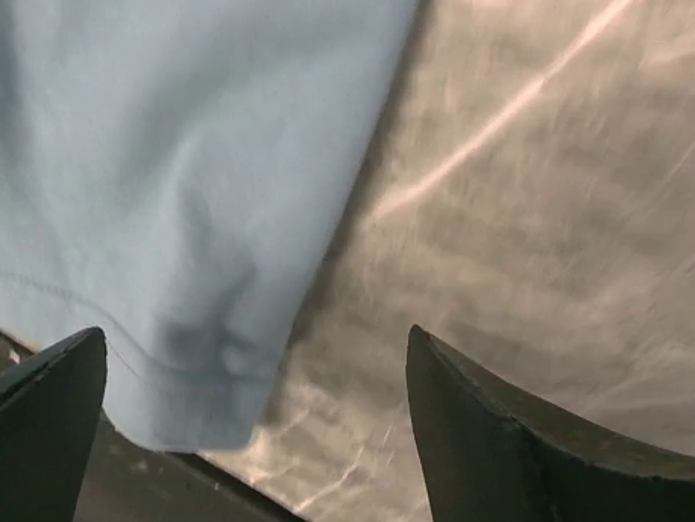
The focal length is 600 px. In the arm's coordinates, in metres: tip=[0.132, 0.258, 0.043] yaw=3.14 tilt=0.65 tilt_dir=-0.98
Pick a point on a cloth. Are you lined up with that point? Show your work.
Cloth: pixel (99, 117)
Going straight down, the gripper lands at: (287, 310)
Gap right in the image ≈ -0.060 m
Gap up in the image ≈ 0.051 m
Image right, in the arm's axes = (cos(yaw), sin(yaw)) = (cos(3.14), sin(3.14)) = (-1.000, 0.002)
Image up, in the arm's axes = (-sin(yaw), cos(yaw)) = (-0.002, -1.000)
Move = gap right × image right + gap up × image up = -0.060 × (-1.000, 0.002) + 0.051 × (-0.002, -1.000) = (0.060, -0.051) m
Goal = tip + move = (0.132, 0.258) + (0.060, -0.051) = (0.192, 0.207) m
Length of the move = √(0.060² + (-0.051)²) = 0.079 m
Lined up (within 0.02 m)? 0.079 ≥ 0.02, so no
